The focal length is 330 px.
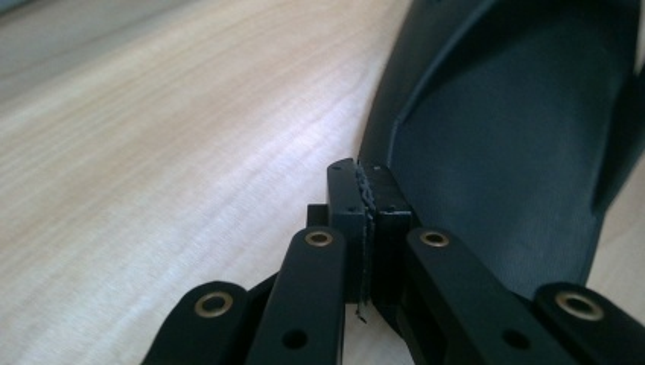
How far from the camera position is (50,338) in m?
0.099

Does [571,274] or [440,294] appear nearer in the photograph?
[440,294]

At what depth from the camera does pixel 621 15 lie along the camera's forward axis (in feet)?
0.609

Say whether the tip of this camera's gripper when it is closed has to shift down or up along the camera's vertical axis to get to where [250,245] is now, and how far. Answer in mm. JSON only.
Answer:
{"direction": "down", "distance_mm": 21}

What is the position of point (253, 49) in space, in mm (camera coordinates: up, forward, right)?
(60, 149, -31)

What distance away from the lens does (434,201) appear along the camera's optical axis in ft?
0.403

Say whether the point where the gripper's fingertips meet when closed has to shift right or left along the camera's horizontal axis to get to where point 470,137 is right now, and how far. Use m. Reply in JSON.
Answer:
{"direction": "right", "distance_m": 0.052}

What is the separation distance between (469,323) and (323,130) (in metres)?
0.103

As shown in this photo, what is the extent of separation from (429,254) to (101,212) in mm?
109

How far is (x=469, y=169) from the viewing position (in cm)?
13.0

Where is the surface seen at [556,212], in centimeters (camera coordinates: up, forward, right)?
(-1.2, 13.3, 9.4)

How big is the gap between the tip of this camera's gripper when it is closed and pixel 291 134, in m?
0.041

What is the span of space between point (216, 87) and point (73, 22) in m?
0.066

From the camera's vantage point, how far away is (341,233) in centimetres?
7.9

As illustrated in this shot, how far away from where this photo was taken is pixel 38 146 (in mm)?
117

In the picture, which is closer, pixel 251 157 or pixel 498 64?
pixel 251 157

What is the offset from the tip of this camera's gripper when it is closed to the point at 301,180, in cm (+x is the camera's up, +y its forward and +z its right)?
(0.3, 2.0, -1.8)

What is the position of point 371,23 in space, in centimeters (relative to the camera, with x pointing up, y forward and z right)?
(8.2, 16.9, 2.5)

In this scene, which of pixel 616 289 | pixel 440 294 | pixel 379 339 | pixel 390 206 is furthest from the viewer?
pixel 616 289

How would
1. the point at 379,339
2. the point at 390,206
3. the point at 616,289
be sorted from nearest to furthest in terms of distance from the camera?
1. the point at 390,206
2. the point at 379,339
3. the point at 616,289

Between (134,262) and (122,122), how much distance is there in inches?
2.14

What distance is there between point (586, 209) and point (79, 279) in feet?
0.642

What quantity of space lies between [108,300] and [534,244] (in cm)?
14.9

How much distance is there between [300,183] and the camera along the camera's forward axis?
0.429 ft

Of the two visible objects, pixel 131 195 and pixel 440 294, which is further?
pixel 131 195

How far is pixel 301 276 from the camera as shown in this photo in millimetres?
62

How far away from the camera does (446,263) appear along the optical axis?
65 millimetres
